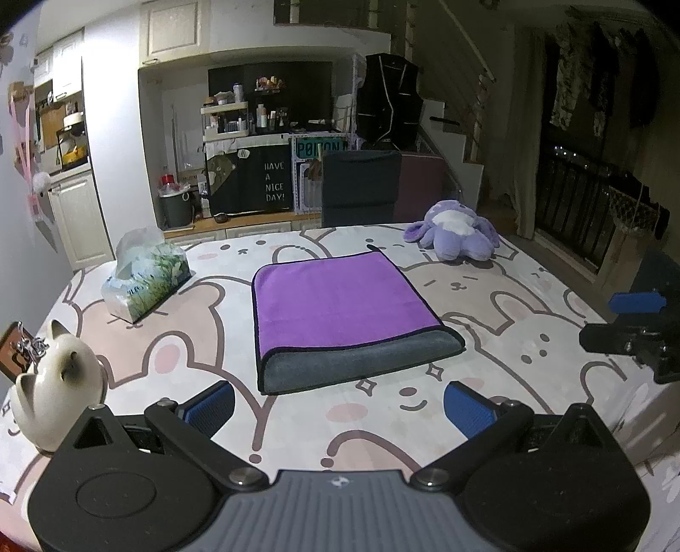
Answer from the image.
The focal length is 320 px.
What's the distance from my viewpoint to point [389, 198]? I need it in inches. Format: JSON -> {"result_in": 57.2}
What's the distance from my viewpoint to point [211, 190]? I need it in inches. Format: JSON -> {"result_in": 80.7}
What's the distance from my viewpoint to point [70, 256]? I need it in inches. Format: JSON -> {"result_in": 73.9}
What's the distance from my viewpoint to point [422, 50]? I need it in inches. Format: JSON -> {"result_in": 65.7}
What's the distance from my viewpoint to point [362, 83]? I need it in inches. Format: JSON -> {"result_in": 67.9}
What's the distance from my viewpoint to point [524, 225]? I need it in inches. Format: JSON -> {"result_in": 106.0}
